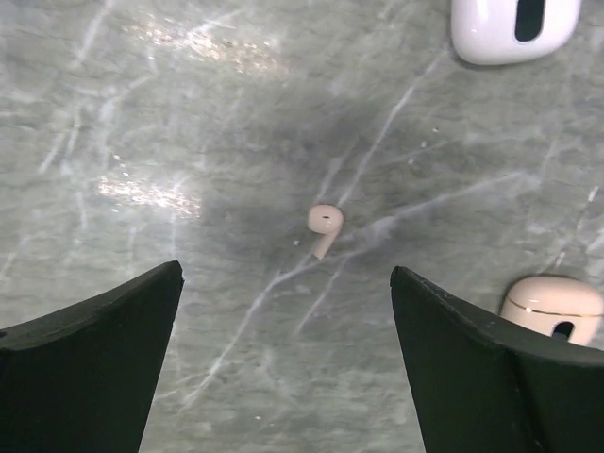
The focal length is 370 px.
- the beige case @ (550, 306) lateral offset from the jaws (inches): 5.6 to the right
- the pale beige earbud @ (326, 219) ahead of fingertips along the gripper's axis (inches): 1.7
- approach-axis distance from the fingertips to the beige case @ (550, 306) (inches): 0.6
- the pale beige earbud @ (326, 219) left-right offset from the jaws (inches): 0.7 to the right
